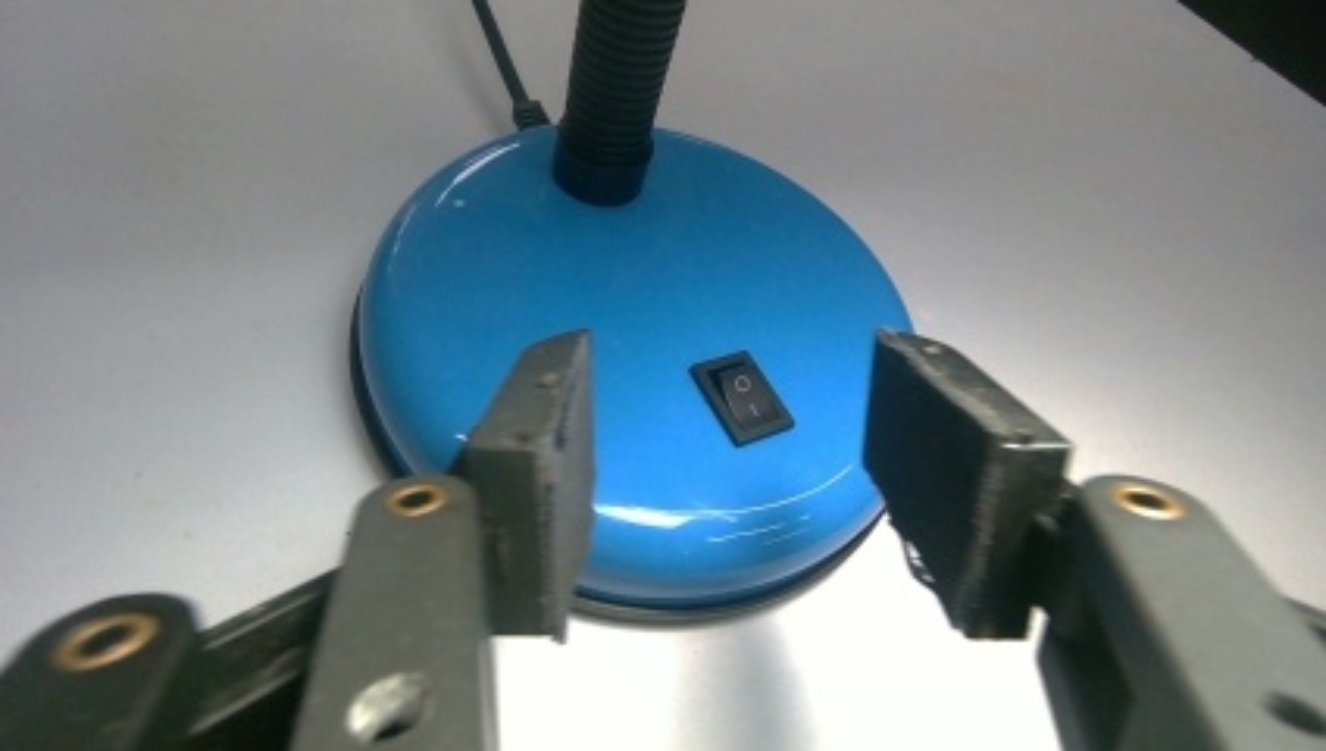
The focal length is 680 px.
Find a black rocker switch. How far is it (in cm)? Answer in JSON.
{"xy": [739, 392], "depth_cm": 14.4}
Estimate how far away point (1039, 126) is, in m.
0.304
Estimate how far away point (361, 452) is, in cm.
14.5
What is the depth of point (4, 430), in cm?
13.2
